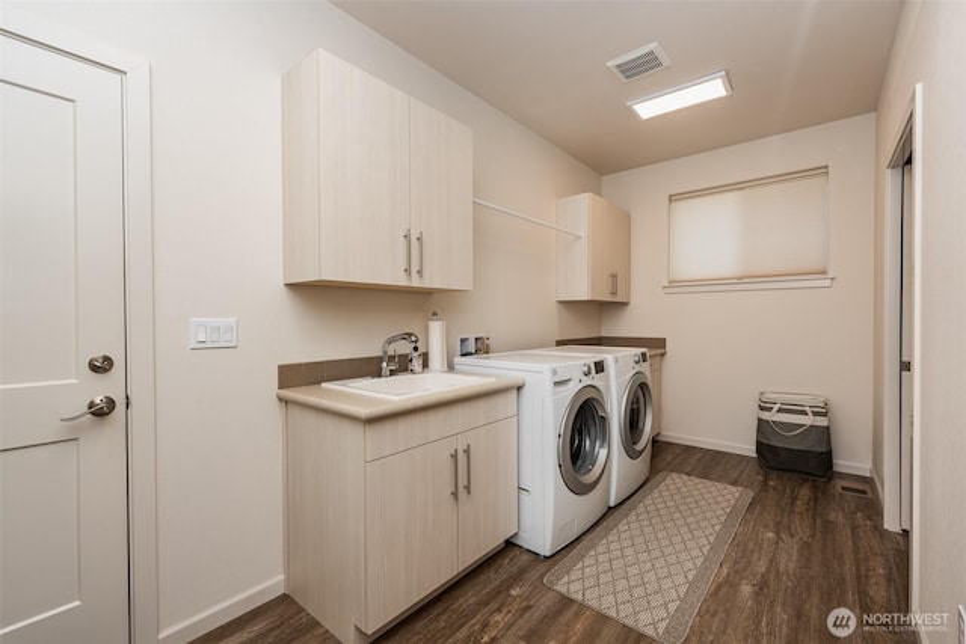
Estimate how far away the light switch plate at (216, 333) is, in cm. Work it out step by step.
Endpoints: (189, 333), (238, 333)
Physical span ≈ 18.3 cm
Span in the image = 238 − 189 = 49 px
Focal length ≈ 420 px
Distance from the camera = focal length × physical span ÷ span in the image = 420 × 18.3 ÷ 49 = 156.9 cm
